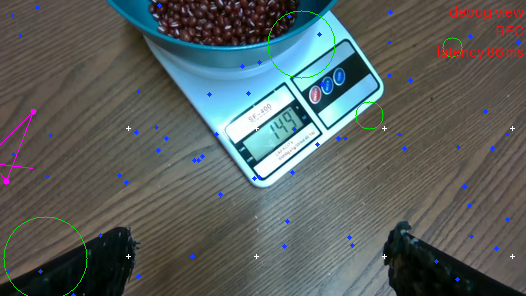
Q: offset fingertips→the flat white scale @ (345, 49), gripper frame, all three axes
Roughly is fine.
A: Right by 7 centimeters, up by 5 centimeters, forward by 19 centimeters.
